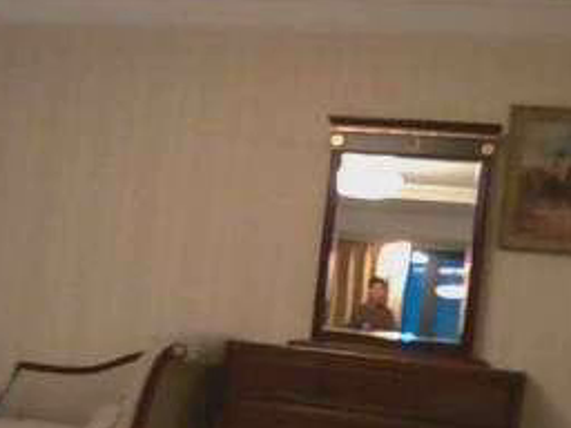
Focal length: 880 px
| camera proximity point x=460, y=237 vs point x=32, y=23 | point x=460, y=237 |
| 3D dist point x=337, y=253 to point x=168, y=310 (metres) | 0.81 |
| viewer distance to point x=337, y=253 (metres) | 3.72 |
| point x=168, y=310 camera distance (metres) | 3.90 |
